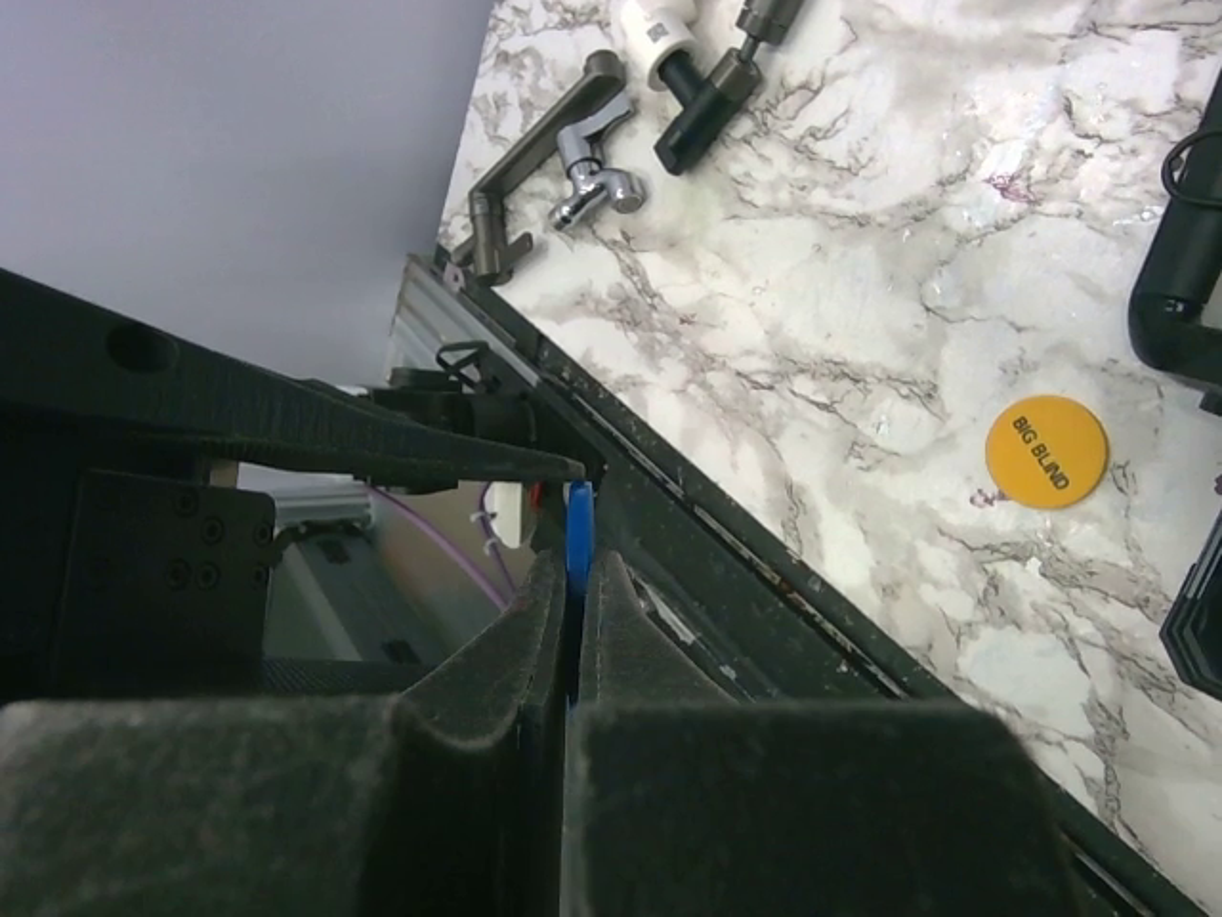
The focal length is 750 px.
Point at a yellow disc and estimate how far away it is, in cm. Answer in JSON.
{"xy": [1045, 449], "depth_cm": 31.2}
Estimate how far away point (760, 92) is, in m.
0.429
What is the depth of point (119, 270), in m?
0.644
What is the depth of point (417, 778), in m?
0.040
